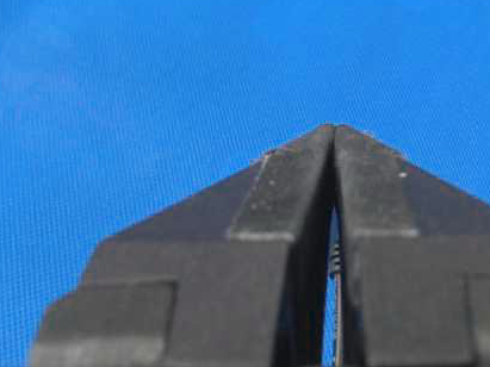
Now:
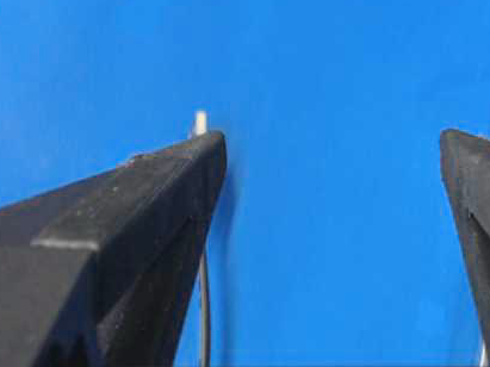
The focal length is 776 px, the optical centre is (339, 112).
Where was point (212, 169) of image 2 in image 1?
on the gripper
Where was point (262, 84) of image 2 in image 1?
[417, 129]
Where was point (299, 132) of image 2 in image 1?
hidden
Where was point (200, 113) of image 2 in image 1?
hidden
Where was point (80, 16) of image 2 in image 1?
[227, 15]
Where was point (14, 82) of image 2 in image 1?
[145, 66]
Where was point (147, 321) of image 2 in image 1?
on the gripper
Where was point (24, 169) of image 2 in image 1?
[140, 161]
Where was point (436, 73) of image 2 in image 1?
out of view
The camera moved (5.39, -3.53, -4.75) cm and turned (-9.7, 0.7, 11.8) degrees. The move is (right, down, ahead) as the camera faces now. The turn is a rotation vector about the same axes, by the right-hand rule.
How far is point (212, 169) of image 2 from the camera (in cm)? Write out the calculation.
Match in image 1: it moves with the camera, so can't triangulate
Depth by eye ≈ 14.4 cm
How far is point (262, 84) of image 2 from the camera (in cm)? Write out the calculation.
Match in image 1: (417, 129)
Lens distortion: small
With the camera's turn undone = (417, 129) rotated by (9.7, -0.7, -11.8) degrees = (397, -18)
Disparity in x = 397 − 262 = 135 px
Pixels from centre = 397 − 339 = 58 px
Depth = (focal length × move right − pixels from centre × move ahead) ÷ disparity = (776 × 5.39 − 58 × (-4.75)) ÷ 135 = (4182.64 − (-275.5)) ÷ 135 = 4458.14 ÷ 135 = 33.0 cm
